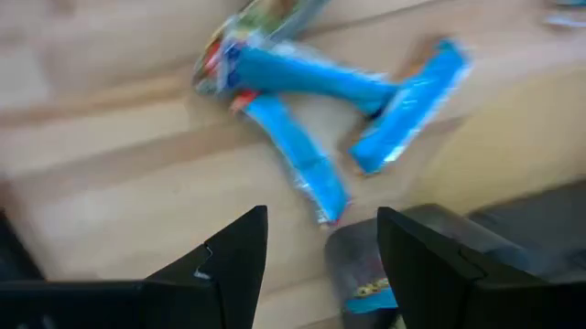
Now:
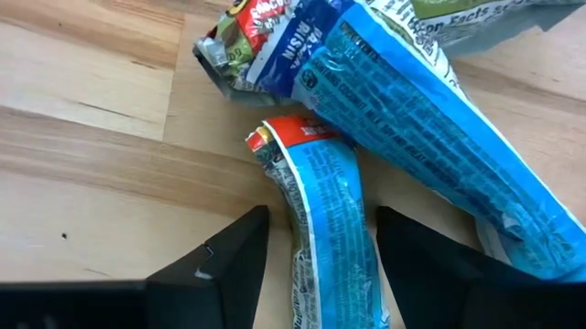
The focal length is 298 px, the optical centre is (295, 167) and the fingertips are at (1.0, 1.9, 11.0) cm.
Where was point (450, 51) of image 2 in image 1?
[293, 33]
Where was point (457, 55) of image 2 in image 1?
[299, 28]
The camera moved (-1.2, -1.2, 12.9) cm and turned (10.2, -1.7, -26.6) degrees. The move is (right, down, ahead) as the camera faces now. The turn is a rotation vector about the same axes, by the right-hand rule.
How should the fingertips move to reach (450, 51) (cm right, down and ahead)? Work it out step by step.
Same point in image 1: (293, 33)
Lens distortion: small
With the camera's turn undone = (293, 33) rotated by (-10.2, 1.7, 26.6) degrees = (347, 105)
Disparity in x = 347 - 450 = -103 px
Pixels from centre = 347 - 295 = 52 px
Depth = (focal length * move right - pixels from centre * move ahead) / disparity = (298 * (-1.2) - 52 * 12.9) / (-103) = (-357.6 - 670.8) / (-103) = -1028.4 / (-103) = 10.0 cm
Right of the camera = (x - centre x) * depth / focal length = (450 - 295) * 10.0 / 298 = 5.2 cm
Down from the camera = (y - centre y) * depth / focal length = (51 - 167) * 10.0 / 298 = -3.9 cm
Offset = (right, down, depth) - fingertips = (5.2, -3.9, 10.0) - (1.0, 1.9, 11.0) = (4.2, -5.8, -1.0) cm
Would the fingertips close on that exact spot? no
